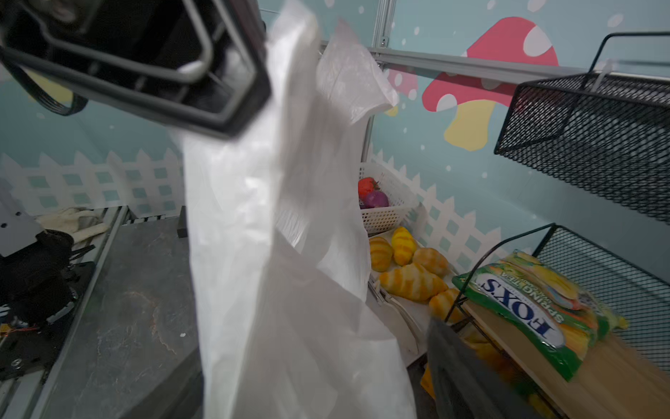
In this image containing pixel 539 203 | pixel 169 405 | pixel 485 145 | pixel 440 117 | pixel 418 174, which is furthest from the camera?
pixel 418 174

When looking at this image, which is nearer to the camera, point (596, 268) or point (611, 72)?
point (611, 72)

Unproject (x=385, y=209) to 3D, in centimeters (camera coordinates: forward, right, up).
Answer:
(60.2, 12.4, 0.2)

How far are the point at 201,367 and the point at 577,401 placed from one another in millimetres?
350

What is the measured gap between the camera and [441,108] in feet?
1.914

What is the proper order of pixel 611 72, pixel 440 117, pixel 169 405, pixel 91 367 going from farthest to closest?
pixel 440 117 → pixel 91 367 → pixel 611 72 → pixel 169 405

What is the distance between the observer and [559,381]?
25.6cm

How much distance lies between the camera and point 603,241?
37.0 cm

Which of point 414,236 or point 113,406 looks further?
point 414,236

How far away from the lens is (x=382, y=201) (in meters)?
0.713

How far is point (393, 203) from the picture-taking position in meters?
0.733

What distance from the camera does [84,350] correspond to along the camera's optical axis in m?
0.373

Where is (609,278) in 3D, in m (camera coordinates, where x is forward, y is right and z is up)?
(0.368, 0.408, -0.095)

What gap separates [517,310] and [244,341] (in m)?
0.337

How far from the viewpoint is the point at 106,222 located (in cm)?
59.0

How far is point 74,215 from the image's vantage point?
0.552 m

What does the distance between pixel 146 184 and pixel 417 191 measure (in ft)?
2.471

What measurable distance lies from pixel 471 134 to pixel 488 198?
0.445 ft

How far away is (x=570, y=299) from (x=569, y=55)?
0.343m

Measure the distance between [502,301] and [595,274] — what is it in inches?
8.47

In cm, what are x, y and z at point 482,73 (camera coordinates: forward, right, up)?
(45.0, 28.0, 24.3)

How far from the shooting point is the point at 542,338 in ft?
0.865

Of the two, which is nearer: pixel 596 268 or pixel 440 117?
pixel 596 268
